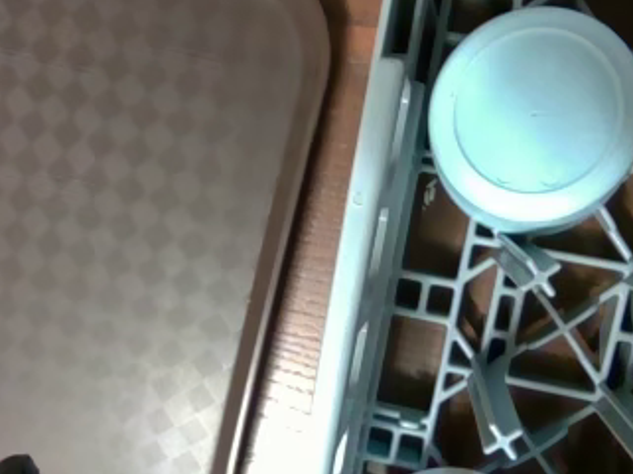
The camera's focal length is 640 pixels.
<question>Determine the physical width of the small pale blue bowl. In inches, please.</question>
<answer>2.3 inches</answer>
<question>I'd like the distance from the camera to the small pale blue bowl. In inches, please.</question>
<answer>6.6 inches</answer>
<question>Checking: how far is the small pale blue bowl located at (541, 97) from the brown tray located at (20, 95) (inches)?</question>
<answer>9.6 inches</answer>
<question>Find the depth of the brown tray. In inches, please.</question>
<answer>11.7 inches</answer>
